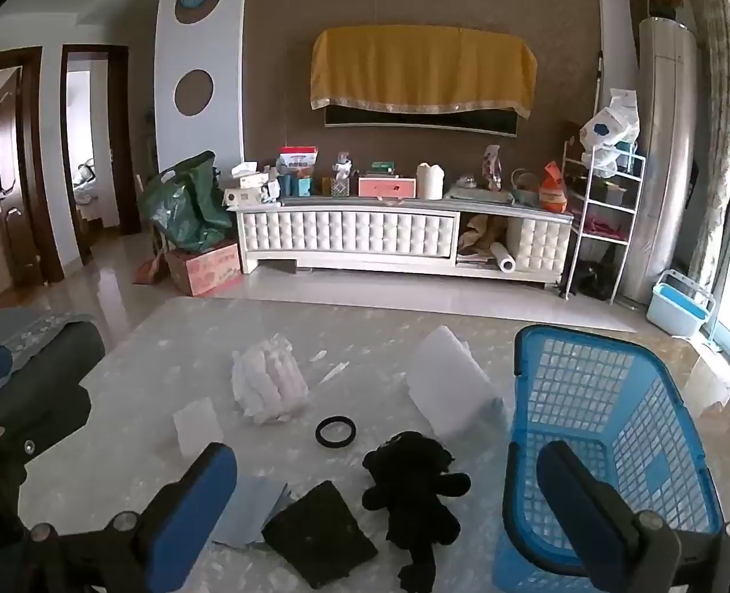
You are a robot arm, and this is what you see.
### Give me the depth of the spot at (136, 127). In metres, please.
2.702 metres

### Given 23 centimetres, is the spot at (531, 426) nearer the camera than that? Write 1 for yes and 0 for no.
0

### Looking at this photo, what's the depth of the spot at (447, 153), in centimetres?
179.7 centimetres

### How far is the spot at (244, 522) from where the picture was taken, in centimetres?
26.8 centimetres

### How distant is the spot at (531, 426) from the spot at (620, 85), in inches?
82.1 inches

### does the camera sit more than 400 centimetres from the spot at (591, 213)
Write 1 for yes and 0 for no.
0

